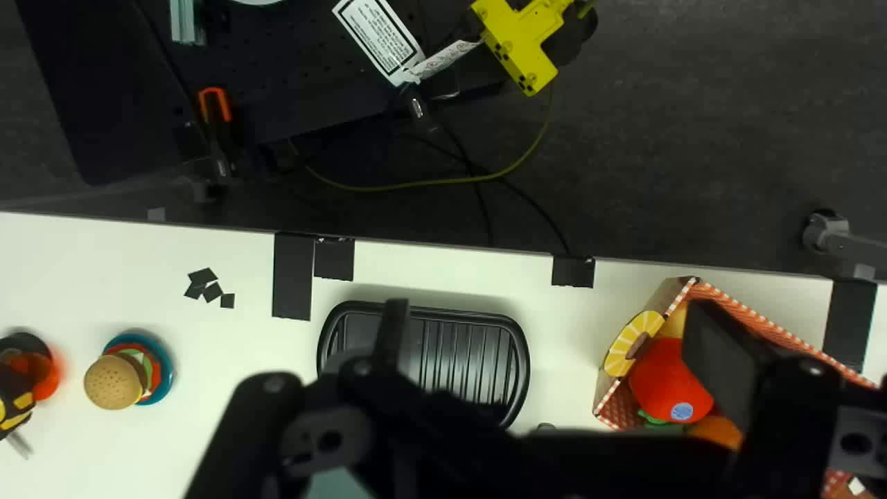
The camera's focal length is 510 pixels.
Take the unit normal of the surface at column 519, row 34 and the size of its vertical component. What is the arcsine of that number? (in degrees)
66
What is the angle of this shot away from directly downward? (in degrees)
13
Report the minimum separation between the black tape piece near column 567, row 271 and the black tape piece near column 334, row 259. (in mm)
240
